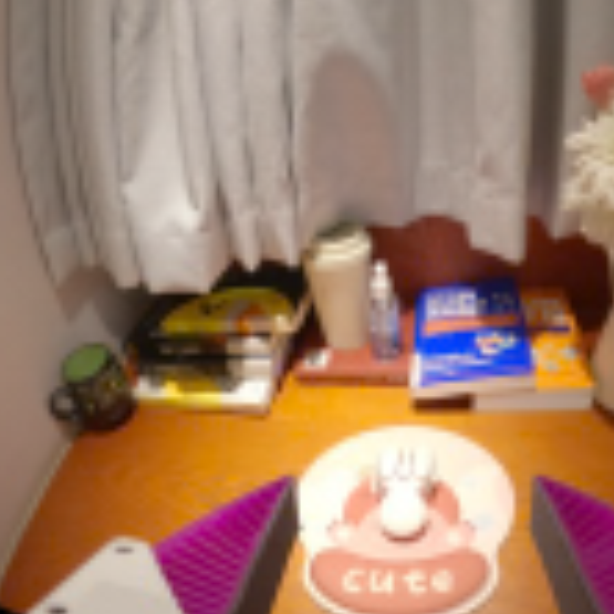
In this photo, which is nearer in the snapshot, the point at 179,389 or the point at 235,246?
the point at 235,246

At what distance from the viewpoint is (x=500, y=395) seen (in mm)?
525

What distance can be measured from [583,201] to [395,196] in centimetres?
24.8

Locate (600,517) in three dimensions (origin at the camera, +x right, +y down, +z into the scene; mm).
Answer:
(78, 60, 107)

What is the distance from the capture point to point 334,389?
2.082 ft

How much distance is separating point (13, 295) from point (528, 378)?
640 mm

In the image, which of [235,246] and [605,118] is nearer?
[605,118]

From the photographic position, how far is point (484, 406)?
0.540m

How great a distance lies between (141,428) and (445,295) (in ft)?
1.550

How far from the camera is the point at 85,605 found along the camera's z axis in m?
0.079

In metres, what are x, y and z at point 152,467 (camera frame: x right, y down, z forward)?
(-0.204, 0.200, 0.570)

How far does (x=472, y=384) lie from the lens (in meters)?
0.522

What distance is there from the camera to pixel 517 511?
42.3 centimetres

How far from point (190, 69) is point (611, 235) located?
1.417ft

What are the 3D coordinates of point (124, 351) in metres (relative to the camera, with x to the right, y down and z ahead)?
(-0.300, 0.071, 0.745)

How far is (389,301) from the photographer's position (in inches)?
22.77

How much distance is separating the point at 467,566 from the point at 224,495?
0.278m

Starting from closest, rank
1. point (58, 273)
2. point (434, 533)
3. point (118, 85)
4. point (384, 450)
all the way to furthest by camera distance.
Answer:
point (434, 533) → point (118, 85) → point (384, 450) → point (58, 273)

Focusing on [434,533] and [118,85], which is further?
[118,85]

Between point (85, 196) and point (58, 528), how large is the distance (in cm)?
41.6

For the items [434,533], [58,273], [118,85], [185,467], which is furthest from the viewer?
[58,273]

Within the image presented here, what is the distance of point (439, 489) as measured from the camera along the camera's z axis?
47.0 cm

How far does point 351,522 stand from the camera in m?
0.456
